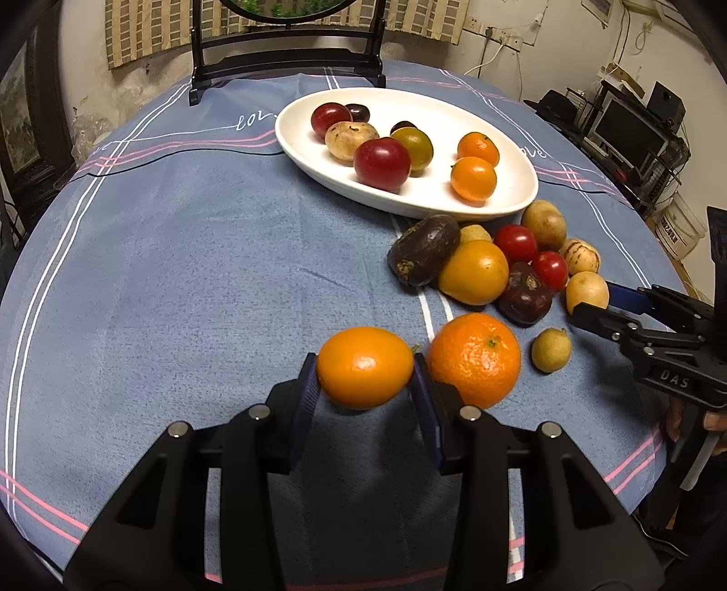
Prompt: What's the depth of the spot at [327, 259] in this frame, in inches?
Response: approximately 6.5 inches

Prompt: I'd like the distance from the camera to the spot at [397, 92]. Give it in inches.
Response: approximately 11.7 inches

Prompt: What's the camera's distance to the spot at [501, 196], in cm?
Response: approximately 22.5 centimetres

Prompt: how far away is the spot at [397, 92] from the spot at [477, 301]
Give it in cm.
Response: approximately 30.2 centimetres

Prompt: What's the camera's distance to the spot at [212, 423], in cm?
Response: approximately 10.4 centimetres

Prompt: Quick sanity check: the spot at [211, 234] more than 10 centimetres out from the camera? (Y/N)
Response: Y

